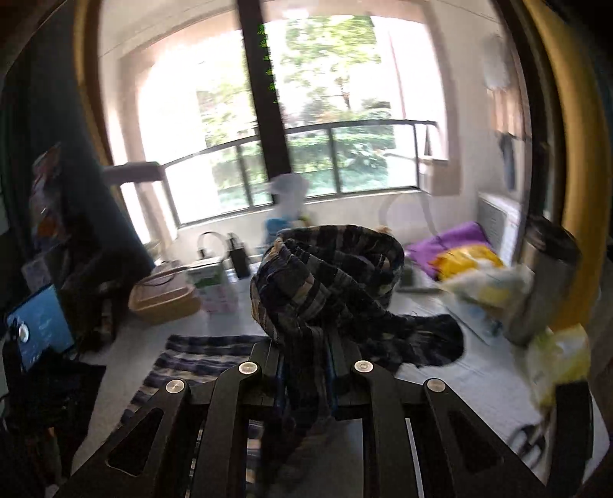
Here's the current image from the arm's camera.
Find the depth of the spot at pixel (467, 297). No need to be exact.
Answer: about 0.30 metres
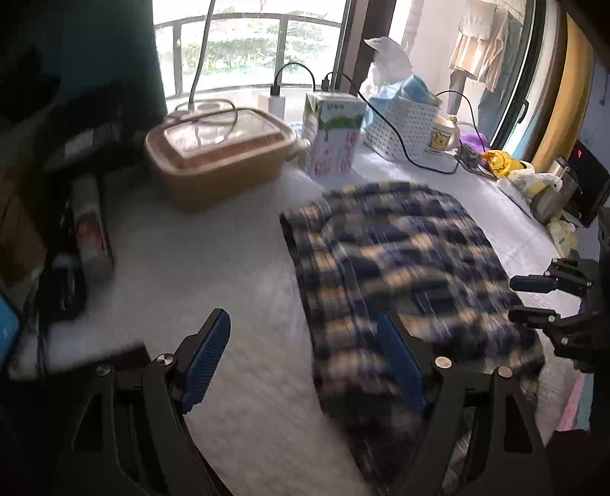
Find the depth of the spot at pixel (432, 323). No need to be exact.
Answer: about 0.12 metres
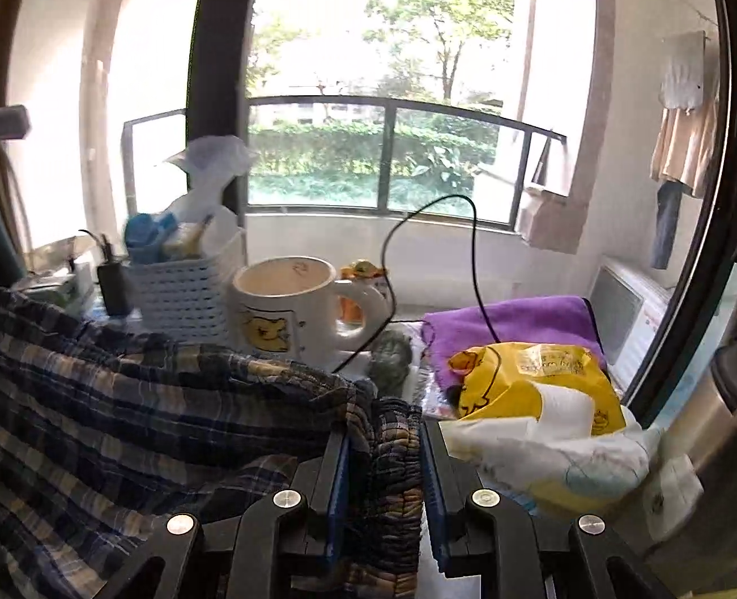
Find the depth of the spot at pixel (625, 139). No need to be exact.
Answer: about 1.31 metres
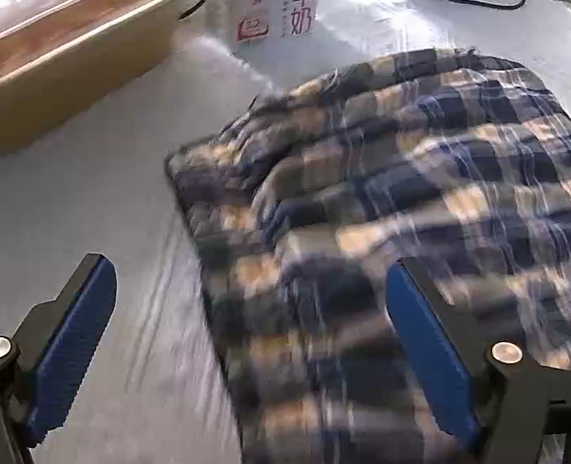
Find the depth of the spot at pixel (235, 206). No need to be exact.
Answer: about 0.15 metres
